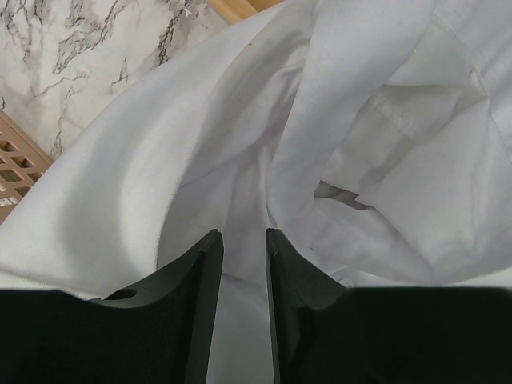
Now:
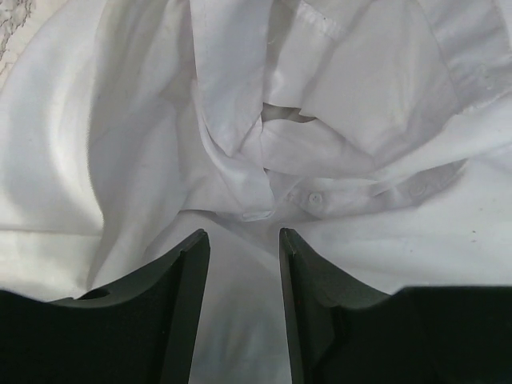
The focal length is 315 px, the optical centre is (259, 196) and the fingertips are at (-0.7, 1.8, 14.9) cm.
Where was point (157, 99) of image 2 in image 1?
[230, 160]
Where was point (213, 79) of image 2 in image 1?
[292, 153]
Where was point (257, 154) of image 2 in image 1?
[304, 230]
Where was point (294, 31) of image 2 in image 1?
[366, 119]
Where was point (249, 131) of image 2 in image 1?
[301, 206]
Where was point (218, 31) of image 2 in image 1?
[315, 111]
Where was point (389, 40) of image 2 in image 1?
[468, 154]
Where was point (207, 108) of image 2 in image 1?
[273, 177]
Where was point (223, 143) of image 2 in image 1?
[276, 214]
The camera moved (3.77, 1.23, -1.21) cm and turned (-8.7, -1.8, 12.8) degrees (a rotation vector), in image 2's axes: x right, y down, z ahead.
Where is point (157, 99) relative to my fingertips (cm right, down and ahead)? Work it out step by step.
Same point in image 1: (230, 160)
Lens distortion: small
Without the rotation = (230, 160) rotated by (8.7, 1.8, -12.8) degrees = (226, 117)
Parallax in x = 226 - 157 = 69 px
Pixels from centre = 226 - 259 = -33 px
Depth = (focal length * move right - pixels from centre * move ahead) / parallax = (315 * 3.77 - (-33) * (-1.21)) / 69 = (1187.55 - 39.93) / 69 = 1147.62 / 69 = 16.6 cm
Right of the camera = (x - centre x) * depth / focal length = (157 - 259) * 16.6 / 315 = -5.4 cm
Down from the camera = (y - centre y) * depth / focal length = (99 - 196) * 16.6 / 315 = -5.1 cm
From the fingertips = (right, down, depth) - fingertips = (-5.4, -5.1, 16.6) - (-0.7, 1.8, 14.9) = (-4.7, -6.9, 1.7) cm
Would the fingertips close on that exact spot? no
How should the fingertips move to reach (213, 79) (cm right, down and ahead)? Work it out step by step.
Same point in image 1: (292, 153)
Lens distortion: small
Without the rotation = (292, 153) rotated by (8.7, 1.8, -12.8) degrees = (287, 95)
Parallax in x = 287 - 213 = 74 px
Pixels from centre = 287 - 259 = 28 px
Depth = (focal length * move right - pixels from centre * move ahead) / parallax = (315 * 3.77 - 28 * (-1.21)) / 74 = (1187.55 - (-33.88)) / 74 = 1221.43 / 74 = 16.5 cm
Right of the camera = (x - centre x) * depth / focal length = (213 - 259) * 16.5 / 315 = -2.4 cm
Down from the camera = (y - centre y) * depth / focal length = (79 - 196) * 16.5 / 315 = -6.1 cm
From the fingertips = (right, down, depth) - fingertips = (-2.4, -6.1, 16.5) - (-0.7, 1.8, 14.9) = (-1.7, -7.9, 1.6) cm
Would the fingertips close on that exact spot? no
